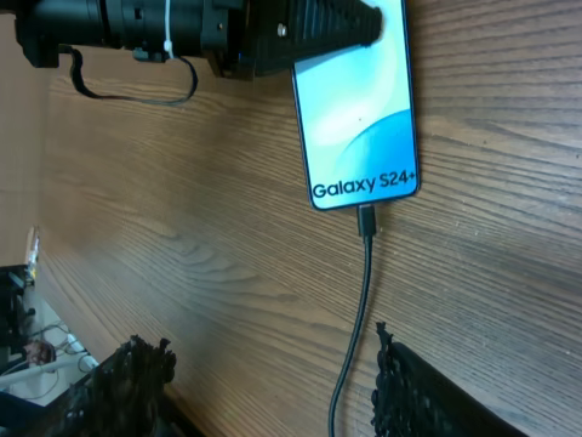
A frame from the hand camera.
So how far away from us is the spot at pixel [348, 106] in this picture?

about 25.0cm

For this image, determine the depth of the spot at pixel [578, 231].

about 22.0cm

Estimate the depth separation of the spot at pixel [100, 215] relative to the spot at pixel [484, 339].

about 33.7cm

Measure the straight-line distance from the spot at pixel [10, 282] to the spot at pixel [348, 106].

about 378.9cm

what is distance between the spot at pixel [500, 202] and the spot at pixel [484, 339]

about 8.6cm

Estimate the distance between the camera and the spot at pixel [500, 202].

about 24.4cm

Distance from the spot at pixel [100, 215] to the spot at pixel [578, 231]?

about 58.1cm

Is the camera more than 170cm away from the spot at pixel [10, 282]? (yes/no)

yes

